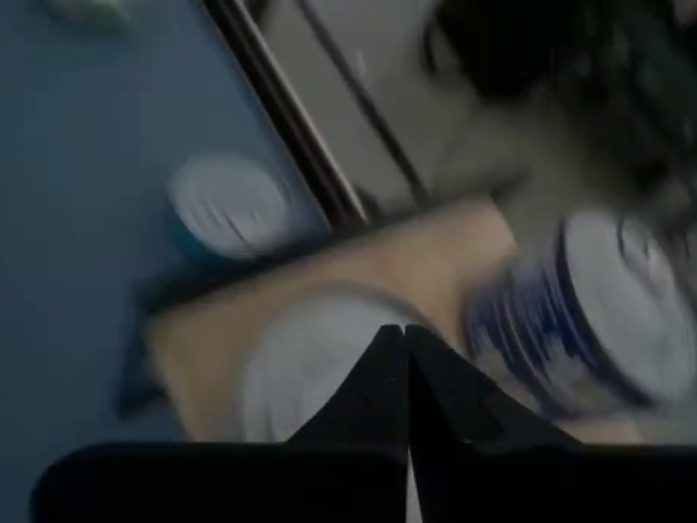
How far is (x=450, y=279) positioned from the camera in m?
0.233

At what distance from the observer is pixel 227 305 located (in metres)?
0.175

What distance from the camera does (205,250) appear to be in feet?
1.041

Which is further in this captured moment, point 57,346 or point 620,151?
point 620,151

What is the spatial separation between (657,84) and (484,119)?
2.638 ft

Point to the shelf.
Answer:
(394, 292)

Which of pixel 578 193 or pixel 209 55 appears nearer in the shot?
pixel 209 55

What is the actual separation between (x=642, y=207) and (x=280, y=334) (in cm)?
271.3

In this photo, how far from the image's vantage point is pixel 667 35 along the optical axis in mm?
2048

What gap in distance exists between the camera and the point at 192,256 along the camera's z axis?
1.081 ft

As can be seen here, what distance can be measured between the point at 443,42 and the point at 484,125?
0.427 meters

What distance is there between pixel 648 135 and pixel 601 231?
8.477 ft

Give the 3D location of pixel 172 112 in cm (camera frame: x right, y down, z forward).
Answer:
(-14.1, -11.9, 38.0)

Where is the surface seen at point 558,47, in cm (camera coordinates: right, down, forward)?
(86.2, -88.0, 193.0)

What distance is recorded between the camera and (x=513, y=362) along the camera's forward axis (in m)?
0.194

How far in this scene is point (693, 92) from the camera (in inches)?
79.53

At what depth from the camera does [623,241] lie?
202 millimetres

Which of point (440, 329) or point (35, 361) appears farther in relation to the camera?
point (35, 361)
